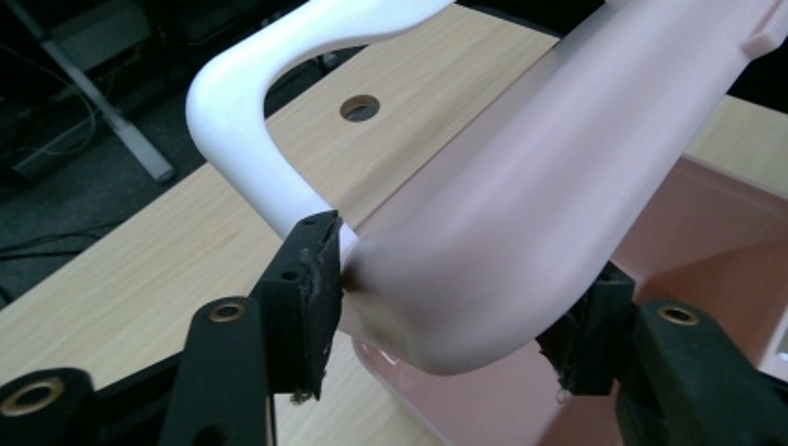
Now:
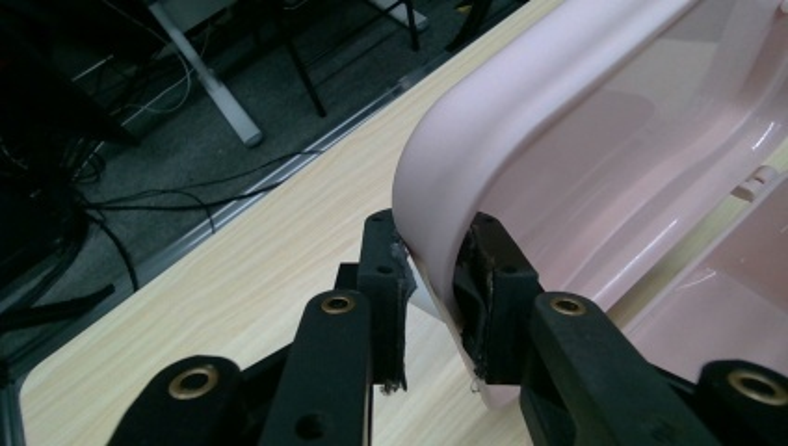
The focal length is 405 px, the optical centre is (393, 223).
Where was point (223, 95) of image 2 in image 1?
[132, 134]
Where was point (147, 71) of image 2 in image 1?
[45, 113]
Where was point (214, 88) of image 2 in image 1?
[121, 127]
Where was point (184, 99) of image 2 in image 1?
[88, 140]
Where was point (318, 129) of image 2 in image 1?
hidden
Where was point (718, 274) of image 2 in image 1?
hidden
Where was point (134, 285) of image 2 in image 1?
hidden
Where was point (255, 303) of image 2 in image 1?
[137, 301]
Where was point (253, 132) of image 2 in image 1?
[165, 169]
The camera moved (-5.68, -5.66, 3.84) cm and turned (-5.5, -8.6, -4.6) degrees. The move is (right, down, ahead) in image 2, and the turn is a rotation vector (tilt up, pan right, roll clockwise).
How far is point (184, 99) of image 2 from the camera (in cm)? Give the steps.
Match in image 1: (88, 140)
Lens distortion: small
Corrected for the turn = (88, 140) rotated by (5.5, 8.6, 4.6) degrees = (176, 88)
Shift in y = 88 − 99 = -11 px
Pixels from centre = 88 − 223 = -135 px
Depth = (focal length × move down − pixels from centre × move ahead) ÷ shift = (405 × (-5.66) − (-135) × 3.84) ÷ (-11) = (-2292.3 − (-518.4)) ÷ (-11) = -1773.9 ÷ (-11) = 161.3 cm
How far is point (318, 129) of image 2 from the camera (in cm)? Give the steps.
Match in image 1: hidden, so can't triangulate
Depth ≈ 138.2 cm
